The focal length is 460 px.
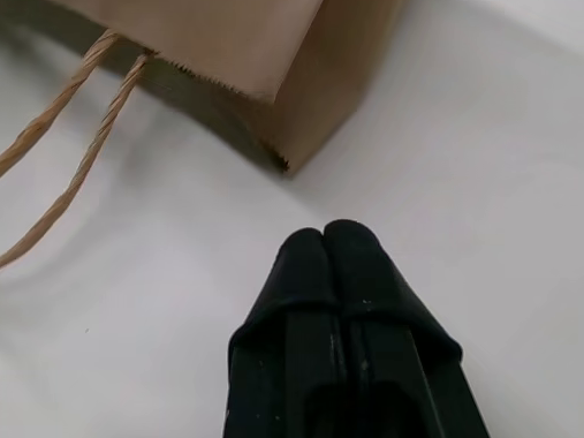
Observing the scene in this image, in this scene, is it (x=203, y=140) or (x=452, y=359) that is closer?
(x=452, y=359)

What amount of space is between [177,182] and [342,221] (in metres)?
0.08

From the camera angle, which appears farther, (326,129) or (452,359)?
(326,129)

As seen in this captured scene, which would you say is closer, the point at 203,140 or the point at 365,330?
the point at 365,330

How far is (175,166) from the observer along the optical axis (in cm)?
15.7

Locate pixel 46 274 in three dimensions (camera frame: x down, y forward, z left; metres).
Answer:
(0.017, 0.139, 0.076)

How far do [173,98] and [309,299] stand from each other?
126 mm

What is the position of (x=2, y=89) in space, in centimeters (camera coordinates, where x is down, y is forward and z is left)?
(-5.0, 16.9, 11.1)

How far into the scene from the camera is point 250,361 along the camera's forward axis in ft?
0.21

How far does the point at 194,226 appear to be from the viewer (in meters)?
0.15

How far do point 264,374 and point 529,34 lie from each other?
20.3cm

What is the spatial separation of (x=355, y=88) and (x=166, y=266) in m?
0.09

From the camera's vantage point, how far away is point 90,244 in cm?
14.3

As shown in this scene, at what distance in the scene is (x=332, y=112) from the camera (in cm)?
16.3

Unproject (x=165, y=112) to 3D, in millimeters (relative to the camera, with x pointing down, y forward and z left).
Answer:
(-39, 165, 47)

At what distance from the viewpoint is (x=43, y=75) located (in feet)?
0.56

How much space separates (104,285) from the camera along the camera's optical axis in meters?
0.14

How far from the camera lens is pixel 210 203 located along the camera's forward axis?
0.500 feet

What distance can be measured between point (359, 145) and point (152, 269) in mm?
84

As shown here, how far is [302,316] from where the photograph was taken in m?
0.07
